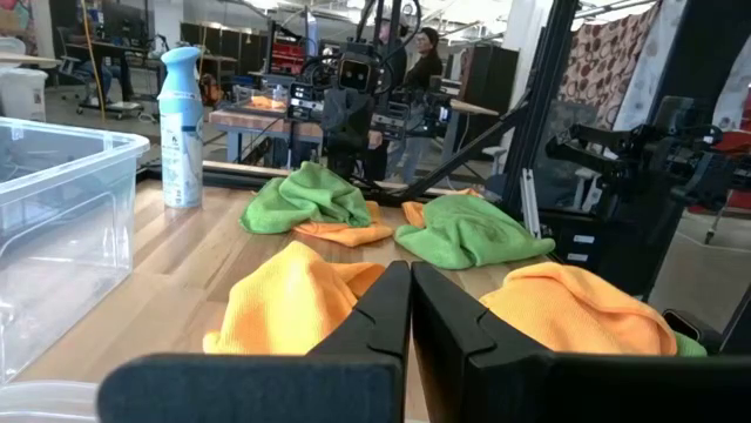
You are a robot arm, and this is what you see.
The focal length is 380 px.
Is the TCP nearer the orange towel near [565, 307] or the lime green cloth near [689, 347]?
[a] the lime green cloth
[b] the orange towel
-> [b]
